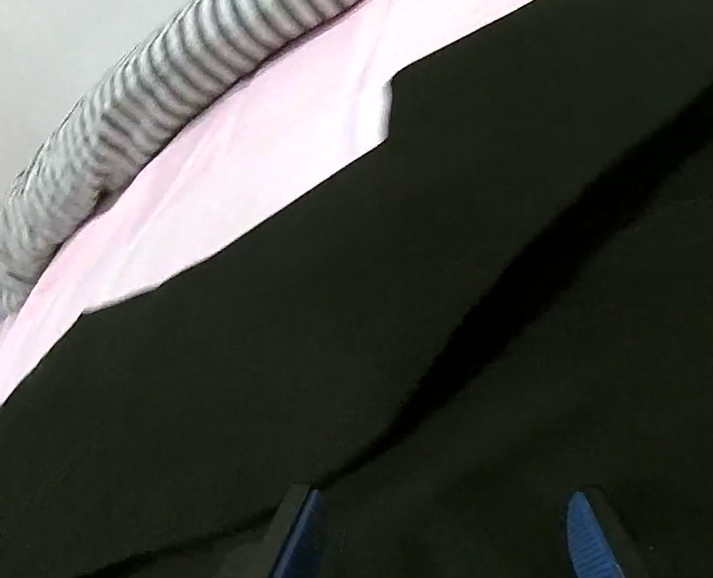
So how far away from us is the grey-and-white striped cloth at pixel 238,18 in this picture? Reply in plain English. Estimated at 396 millimetres.
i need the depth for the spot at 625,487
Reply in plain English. 106 millimetres or so.
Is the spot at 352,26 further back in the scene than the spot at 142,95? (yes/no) No
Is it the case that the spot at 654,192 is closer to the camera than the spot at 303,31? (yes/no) Yes
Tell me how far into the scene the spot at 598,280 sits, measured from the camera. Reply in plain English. The depth is 137 millimetres.
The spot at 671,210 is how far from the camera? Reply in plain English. It's about 133 millimetres away.
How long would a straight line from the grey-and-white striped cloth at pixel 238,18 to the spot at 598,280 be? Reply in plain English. I get 379 millimetres.
